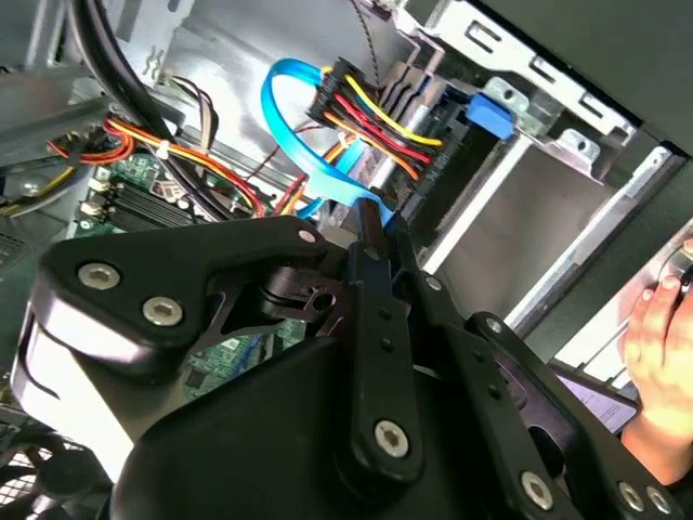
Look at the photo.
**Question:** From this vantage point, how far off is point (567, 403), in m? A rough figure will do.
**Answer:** 0.10 m.

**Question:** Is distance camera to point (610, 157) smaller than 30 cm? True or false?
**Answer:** true

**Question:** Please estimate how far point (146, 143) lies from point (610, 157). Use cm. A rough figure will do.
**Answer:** About 21 cm, straight-line.

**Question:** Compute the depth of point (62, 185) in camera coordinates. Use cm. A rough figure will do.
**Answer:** 29 cm from the camera.

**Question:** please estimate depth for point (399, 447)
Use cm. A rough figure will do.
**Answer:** About 6 cm.

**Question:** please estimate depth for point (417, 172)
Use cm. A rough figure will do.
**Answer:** Maybe 16 cm.

